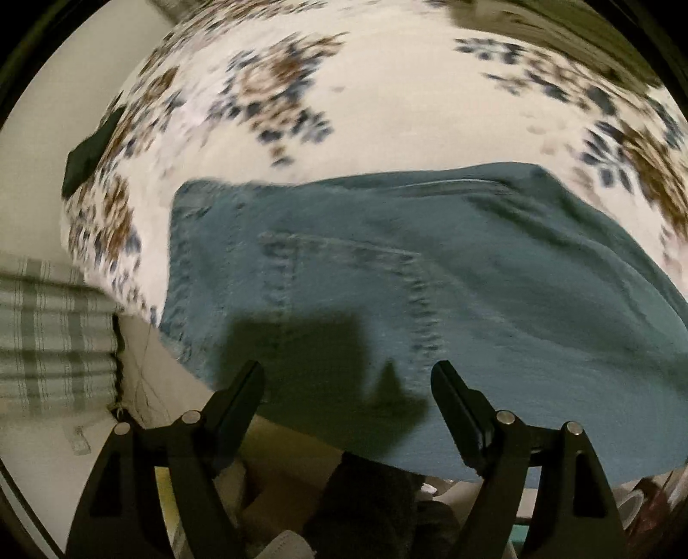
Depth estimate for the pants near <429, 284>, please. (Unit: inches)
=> 6 inches.
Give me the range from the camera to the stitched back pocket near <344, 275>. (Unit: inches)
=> 7 inches.
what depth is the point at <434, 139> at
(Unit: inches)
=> 6 inches.
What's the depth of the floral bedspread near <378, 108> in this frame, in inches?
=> 7 inches.
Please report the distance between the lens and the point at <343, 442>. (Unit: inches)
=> 6 inches.
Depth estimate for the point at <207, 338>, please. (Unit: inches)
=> 8 inches.
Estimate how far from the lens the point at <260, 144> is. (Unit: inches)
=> 8 inches.
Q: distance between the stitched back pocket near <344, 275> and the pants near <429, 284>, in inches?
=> 2 inches.
